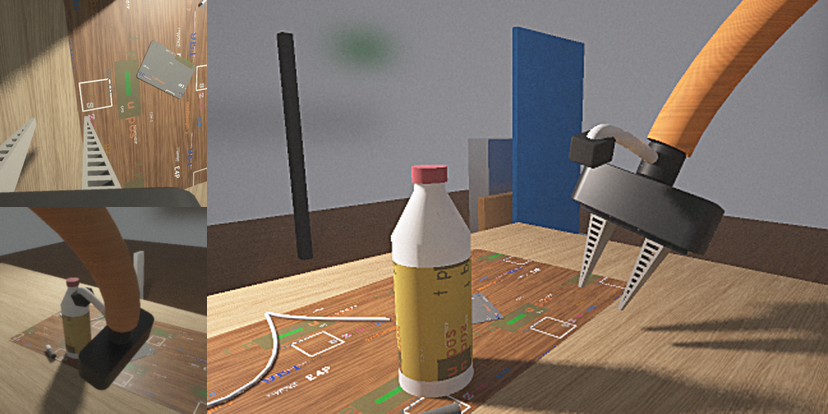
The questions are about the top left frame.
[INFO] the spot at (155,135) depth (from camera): 25.1 centimetres.
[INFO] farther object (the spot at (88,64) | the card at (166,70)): The card at (166,70).
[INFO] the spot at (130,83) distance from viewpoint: 22.0 centimetres.
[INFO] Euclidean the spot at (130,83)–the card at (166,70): 5.8 centimetres.
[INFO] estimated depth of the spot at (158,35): 22.2 centimetres.
